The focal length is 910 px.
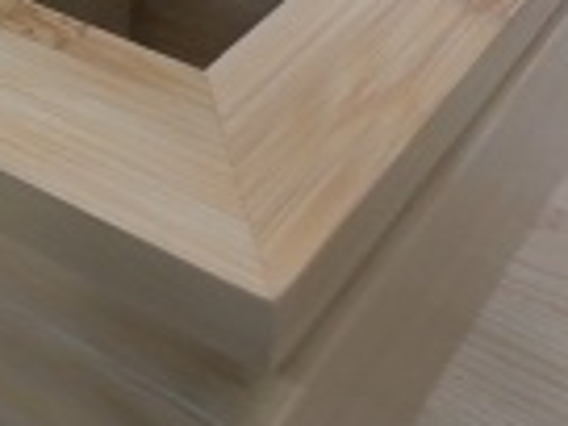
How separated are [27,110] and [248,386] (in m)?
0.043

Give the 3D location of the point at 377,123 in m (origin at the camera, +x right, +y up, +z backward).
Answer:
(0.010, 0.010, -0.104)

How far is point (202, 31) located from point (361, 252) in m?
0.092

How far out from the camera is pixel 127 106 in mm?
113

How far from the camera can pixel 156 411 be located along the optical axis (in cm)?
11.8

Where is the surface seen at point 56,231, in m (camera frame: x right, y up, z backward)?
(-0.027, -0.002, -0.106)

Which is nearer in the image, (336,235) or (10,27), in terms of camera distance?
(336,235)

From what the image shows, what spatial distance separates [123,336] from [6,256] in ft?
0.057

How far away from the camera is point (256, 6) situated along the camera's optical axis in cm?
16.4

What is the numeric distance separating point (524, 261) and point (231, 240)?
125 mm

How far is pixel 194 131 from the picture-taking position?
110 millimetres

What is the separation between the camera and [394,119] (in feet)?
0.340

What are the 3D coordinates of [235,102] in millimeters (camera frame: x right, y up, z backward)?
(-6, 13, -114)

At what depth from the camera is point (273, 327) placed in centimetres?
9.5

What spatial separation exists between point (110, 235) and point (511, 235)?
0.116m

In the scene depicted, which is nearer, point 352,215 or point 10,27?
point 352,215

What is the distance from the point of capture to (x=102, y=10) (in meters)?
0.172

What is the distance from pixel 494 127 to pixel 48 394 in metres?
0.076

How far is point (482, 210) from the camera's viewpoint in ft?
0.526

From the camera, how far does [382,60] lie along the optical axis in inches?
4.55
